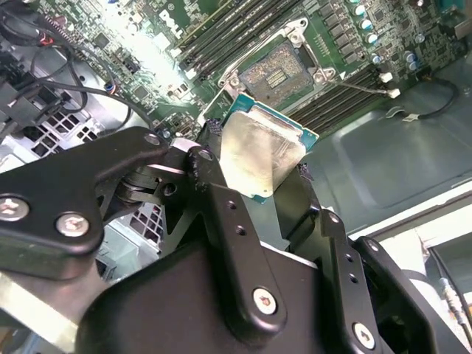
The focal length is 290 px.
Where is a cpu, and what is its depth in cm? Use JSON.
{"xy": [258, 151], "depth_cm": 14.4}
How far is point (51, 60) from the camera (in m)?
0.295
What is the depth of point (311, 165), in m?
0.319
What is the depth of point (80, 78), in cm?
31.3
